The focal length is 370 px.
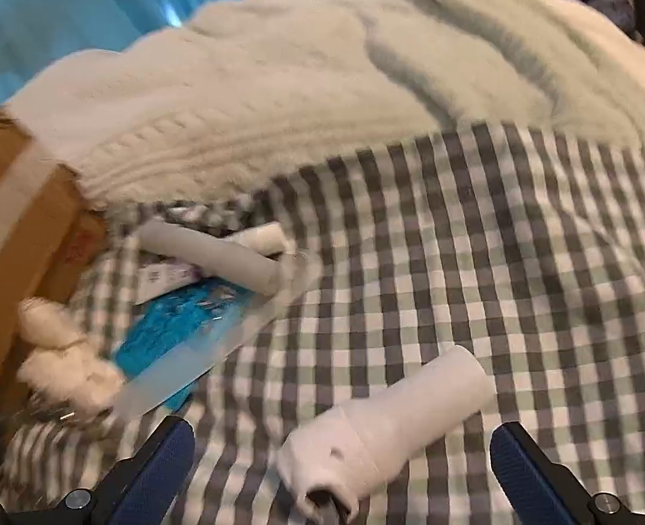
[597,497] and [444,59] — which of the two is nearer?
[597,497]

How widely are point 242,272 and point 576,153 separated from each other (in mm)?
216

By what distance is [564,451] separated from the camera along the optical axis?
12.6cm

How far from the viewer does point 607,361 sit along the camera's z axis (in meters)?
0.14

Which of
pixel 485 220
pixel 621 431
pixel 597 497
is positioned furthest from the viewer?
pixel 485 220

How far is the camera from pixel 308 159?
0.765 ft

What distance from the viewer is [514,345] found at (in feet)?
0.52

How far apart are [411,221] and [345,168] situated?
54mm

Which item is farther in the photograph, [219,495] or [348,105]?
[348,105]

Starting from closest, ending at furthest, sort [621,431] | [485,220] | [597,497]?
[597,497]
[621,431]
[485,220]

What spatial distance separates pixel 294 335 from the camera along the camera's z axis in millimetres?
192

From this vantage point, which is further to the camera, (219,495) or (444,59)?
(444,59)

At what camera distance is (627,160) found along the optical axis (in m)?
0.18

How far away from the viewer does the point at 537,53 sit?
0.23m

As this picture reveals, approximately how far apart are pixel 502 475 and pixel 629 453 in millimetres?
102

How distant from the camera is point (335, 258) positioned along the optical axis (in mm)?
214

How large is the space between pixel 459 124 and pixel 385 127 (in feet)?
0.15

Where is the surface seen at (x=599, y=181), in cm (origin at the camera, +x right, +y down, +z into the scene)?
(16.9, -5.7, 18.1)

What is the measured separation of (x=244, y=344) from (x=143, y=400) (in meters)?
0.07

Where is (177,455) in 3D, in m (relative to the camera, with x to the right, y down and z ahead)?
(-0.041, 0.051, 0.086)

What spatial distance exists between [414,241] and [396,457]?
115 mm

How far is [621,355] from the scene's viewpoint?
13.4 cm

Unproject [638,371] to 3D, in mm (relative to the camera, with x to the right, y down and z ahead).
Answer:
(154, 47, 127)
